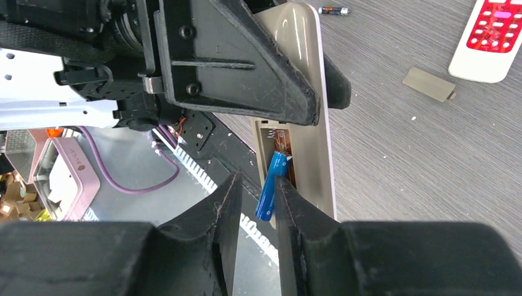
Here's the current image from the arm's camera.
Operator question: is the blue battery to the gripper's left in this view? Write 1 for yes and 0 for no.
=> 0
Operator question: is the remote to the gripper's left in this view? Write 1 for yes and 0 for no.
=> 0
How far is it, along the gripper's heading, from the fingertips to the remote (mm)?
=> 191 millimeters more.
